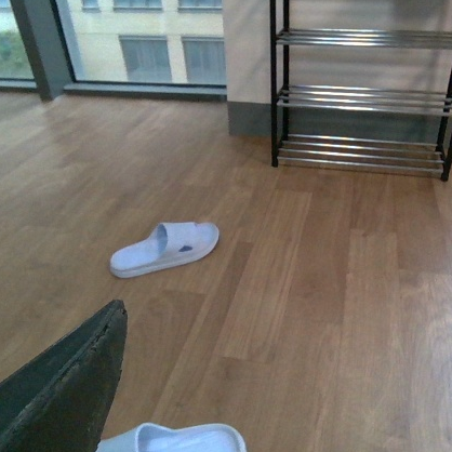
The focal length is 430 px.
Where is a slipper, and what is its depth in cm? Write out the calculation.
Pixel: (175, 243)
Edges: (111, 259), (218, 232)
Size in the image = √((218 − 111)² + (259 − 232)²) = 110 px
True size ≈ 23.6 cm
Depth = focal length × true size / size in the image = 430 × 23.6 / 110 = 92.3 cm
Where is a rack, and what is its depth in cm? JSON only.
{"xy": [427, 159], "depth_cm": 134.1}
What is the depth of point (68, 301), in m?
0.83
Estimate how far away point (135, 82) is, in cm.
190.2
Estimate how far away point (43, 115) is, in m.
1.73
